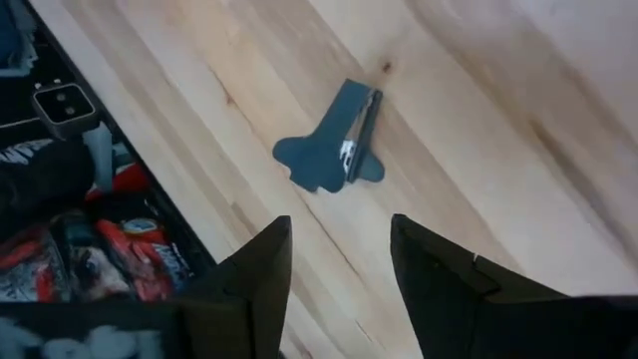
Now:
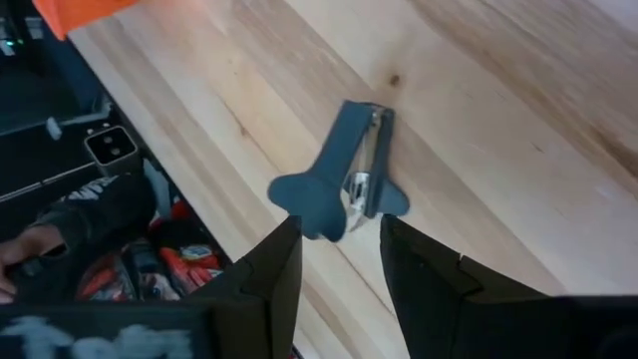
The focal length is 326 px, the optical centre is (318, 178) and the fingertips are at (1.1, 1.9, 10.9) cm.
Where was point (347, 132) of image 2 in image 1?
[347, 105]
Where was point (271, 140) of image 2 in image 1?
[258, 109]
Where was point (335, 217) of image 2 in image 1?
[334, 175]
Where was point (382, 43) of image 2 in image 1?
[380, 35]
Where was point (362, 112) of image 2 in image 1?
[361, 90]
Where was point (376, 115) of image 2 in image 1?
[369, 94]
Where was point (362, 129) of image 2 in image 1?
[361, 104]
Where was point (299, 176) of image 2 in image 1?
[303, 138]
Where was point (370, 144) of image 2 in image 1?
[361, 118]
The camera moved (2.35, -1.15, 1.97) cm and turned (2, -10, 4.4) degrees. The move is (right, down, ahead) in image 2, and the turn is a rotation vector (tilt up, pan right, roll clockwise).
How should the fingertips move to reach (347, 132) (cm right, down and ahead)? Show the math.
Same point in image 1: (347, 105)
Lens distortion: small
Without the rotation = (347, 105) rotated by (-2, 10, -4.4) degrees = (400, 111)
Shift in x = 400 − 347 = 53 px
Pixels from centre = 400 − 318 = 82 px
Depth = (focal length × move right − pixels from centre × move ahead) ÷ shift = (326 × 2.35 − 82 × 1.97) ÷ 53 = (766.1 − 161.54) ÷ 53 = 604.56 ÷ 53 = 11.4 cm
Right of the camera = (x − centre x) × depth ÷ focal length = (347 − 318) × 11.4 ÷ 326 = 1.0 cm
Down from the camera = (y − centre y) × depth ÷ focal length = (132 − 178) × 11.4 ÷ 326 = -1.6 cm
From the fingertips = (right, down, depth) − fingertips = (1.0, -1.6, 11.4) − (1.1, 1.9, 10.9) = (-0.1, -3.5, 0.5) cm
Would the fingertips close on that exact spot? no
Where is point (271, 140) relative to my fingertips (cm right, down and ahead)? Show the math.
Same point in image 1: (258, 109)
Lens distortion: small
Without the rotation = (258, 109) rotated by (-2, 10, -4.4) degrees = (311, 124)
Shift in x = 311 − 271 = 40 px
Pixels from centre = 311 − 318 = -7 px
Depth = (focal length × move right − pixels from centre × move ahead) ÷ shift = (326 × 2.35 − (-7) × 1.97) ÷ 40 = (766.1 − (-13.79)) ÷ 40 = 779.89 ÷ 40 = 19.5 cm
Right of the camera = (x − centre x) × depth ÷ focal length = (271 − 318) × 19.5 ÷ 326 = -2.8 cm
Down from the camera = (y − centre y) × depth ÷ focal length = (140 − 178) × 19.5 ÷ 326 = -2.3 cm
From the fingertips = (right, down, depth) − fingertips = (-2.8, -2.3, 19.5) − (1.1, 1.9, 10.9) = (-3.9, -4.2, 8.6) cm
Would the fingertips close on that exact spot? no
